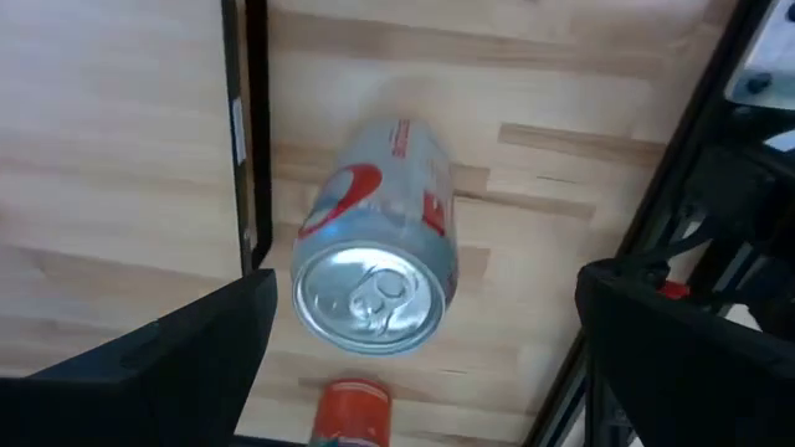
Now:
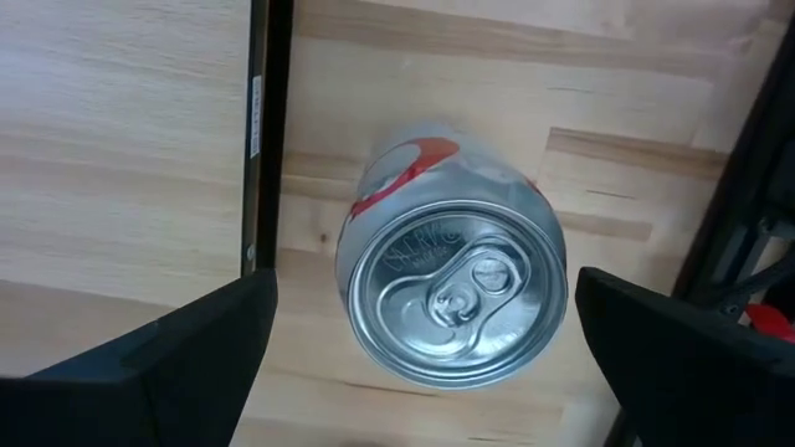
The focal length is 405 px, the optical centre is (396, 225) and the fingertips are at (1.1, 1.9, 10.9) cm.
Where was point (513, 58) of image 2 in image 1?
[468, 64]
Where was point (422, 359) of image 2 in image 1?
[351, 336]
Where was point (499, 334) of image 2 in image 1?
[402, 323]
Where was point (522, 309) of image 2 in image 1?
[416, 309]
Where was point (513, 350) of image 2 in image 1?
[413, 333]
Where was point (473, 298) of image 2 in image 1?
[379, 301]
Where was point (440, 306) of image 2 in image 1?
[356, 305]
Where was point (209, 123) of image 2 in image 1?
[200, 141]
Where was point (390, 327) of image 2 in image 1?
[326, 317]
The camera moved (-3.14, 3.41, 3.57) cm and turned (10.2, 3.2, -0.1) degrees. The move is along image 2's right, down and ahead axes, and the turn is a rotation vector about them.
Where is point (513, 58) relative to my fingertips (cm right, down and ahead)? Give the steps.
In image 1: (468, 64)
Lens distortion: small
With the camera's turn undone = (468, 64) rotated by (-10.2, -3.2, 0.1) degrees = (442, 144)
Shift in y = 144 - 58 = 86 px
Pixels from centre = 144 - 225 = -81 px
Depth = (focal length * move down - pixels from centre * move ahead) / shift = (405 * 3.41 - (-81) * 3.57) / 86 = (1381.05 - (-289.17)) / 86 = 1670.22 / 86 = 19.4 cm
Right of the camera = (x - centre x) * depth / focal length = (513 - 396) * 19.4 / 405 = 5.6 cm
Down from the camera = (y - centre y) * depth / focal length = (58 - 225) * 19.4 / 405 = -8.0 cm
Offset = (right, down, depth) - fingertips = (5.6, -8.0, 19.4) - (1.1, 1.9, 10.9) = (4.5, -9.9, 8.5) cm
Between the fingers? no
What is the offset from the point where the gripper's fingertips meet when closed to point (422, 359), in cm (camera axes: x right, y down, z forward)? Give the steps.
In image 1: (351, 336)
Lens distortion: small
With the camera's turn undone = (351, 336) rotated by (-10.2, -3.2, 0.1) degrees = (324, 420)
Shift in x = 324 - 422 = -98 px
Pixels from centre = 324 - 396 = -72 px
Depth = (focal length * move right - pixels from centre * move ahead) / shift = (405 * (-3.14) - (-72) * 3.57) / (-98) = (-1271.7 - (-257.04)) / (-98) = -1014.66 / (-98) = 10.4 cm
Right of the camera = (x - centre x) * depth / focal length = (422 - 396) * 10.4 / 405 = 0.7 cm
Down from the camera = (y - centre y) * depth / focal length = (359 - 225) * 10.4 / 405 = 3.4 cm
Offset = (right, down, depth) - fingertips = (0.7, 3.4, 10.4) - (1.1, 1.9, 10.9) = (-0.4, 1.5, -0.5) cm
Between the fingers? maybe
